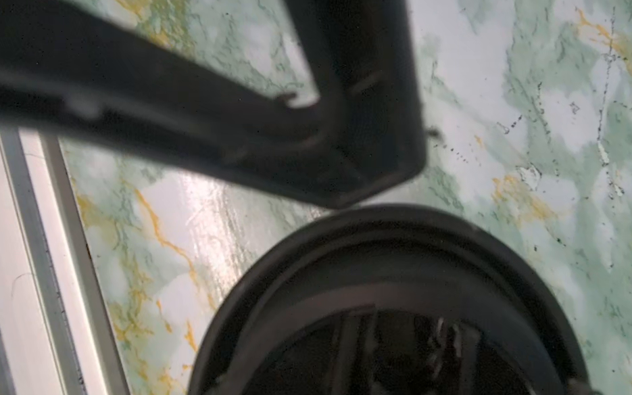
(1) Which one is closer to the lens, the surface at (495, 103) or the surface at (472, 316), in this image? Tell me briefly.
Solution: It's the surface at (472, 316).
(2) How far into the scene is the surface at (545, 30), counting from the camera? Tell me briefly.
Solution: Estimated at 19.5 centimeters.
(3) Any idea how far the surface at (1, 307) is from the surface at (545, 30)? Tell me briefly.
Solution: Somewhere around 27.7 centimeters.
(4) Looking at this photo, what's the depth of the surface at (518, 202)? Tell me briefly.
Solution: Its depth is about 19.9 centimeters.
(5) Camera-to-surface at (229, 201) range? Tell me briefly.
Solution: About 21.9 centimeters.
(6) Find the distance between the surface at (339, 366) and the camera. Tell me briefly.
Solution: I'd estimate 8.6 centimeters.
